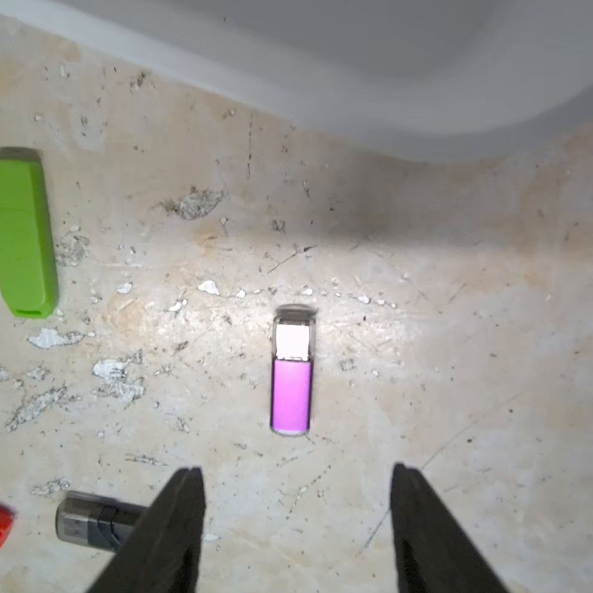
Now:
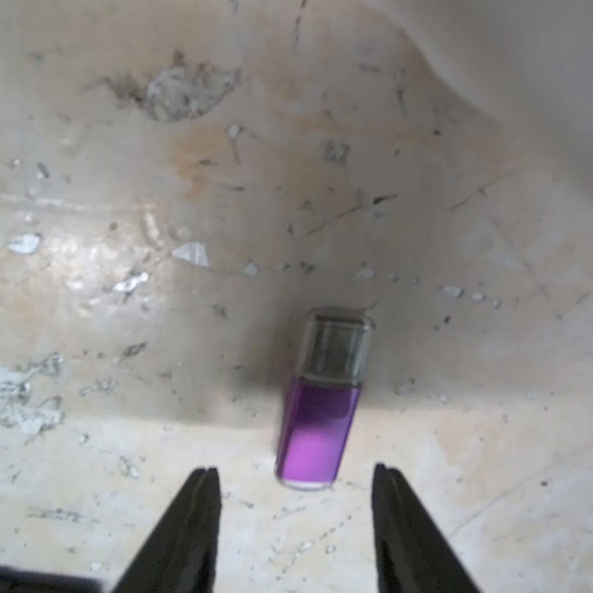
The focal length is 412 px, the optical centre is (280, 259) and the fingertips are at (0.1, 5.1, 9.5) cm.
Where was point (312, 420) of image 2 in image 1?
[287, 389]
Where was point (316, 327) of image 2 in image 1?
[282, 327]
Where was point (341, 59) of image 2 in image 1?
[273, 179]
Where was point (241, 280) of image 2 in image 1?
[236, 300]
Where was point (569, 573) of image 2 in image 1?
[518, 526]
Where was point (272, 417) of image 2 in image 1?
[265, 389]
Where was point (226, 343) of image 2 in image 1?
[232, 340]
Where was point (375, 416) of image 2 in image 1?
[331, 386]
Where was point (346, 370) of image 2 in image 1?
[302, 352]
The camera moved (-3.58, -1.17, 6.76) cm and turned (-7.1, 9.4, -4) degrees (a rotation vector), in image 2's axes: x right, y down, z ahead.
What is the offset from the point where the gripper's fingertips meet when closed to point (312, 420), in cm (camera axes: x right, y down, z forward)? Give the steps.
Same point in image 1: (287, 389)
Lens distortion: small
Corrected for the turn = (287, 389) rotated by (7.1, -9.4, 4) degrees = (213, 334)
Disparity in x = 213 - 312 = -99 px
Pixels from centre = 213 - 280 = -67 px
Depth = (focal length * move right - pixels from centre * move ahead) / disparity = (412 * (-3.58) - (-67) * 6.76) / (-99) = (-1474.96 - (-452.92)) / (-99) = -1022.04 / (-99) = 10.3 cm
Right of the camera ≈ 0.8 cm
Down from the camera ≈ 3.8 cm
From the fingertips = (right, down, depth) - fingertips = (0.8, 3.8, 10.3) - (0.1, 5.1, 9.5) = (0.7, -1.3, 0.8) cm
If I closed now, would that point be between the fingertips? maybe
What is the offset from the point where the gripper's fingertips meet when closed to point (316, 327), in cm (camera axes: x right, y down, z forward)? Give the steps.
Same point in image 1: (282, 327)
Lens distortion: small
Corrected for the turn = (282, 327) rotated by (7.1, -9.4, 4) degrees = (211, 273)
Disparity in x = 211 - 316 = -105 px
Pixels from centre = 211 - 280 = -69 px
Depth = (focal length * move right - pixels from centre * move ahead) / disparity = (412 * (-3.58) - (-69) * 6.76) / (-105) = (-1474.96 - (-466.44)) / (-105) = -1008.52 / (-105) = 9.6 cm
Right of the camera = (x - centre x) * depth / focal length = (316 - 280) * 9.6 / 412 = 0.8 cm
Down from the camera = (y - centre y) * depth / focal length = (327 - 259) * 9.6 / 412 = 1.6 cm
From the fingertips = (right, down, depth) - fingertips = (0.8, 1.6, 9.6) - (0.1, 5.1, 9.5) = (0.7, -3.5, 0.1) cm
If I closed now, would that point be between the fingertips? no
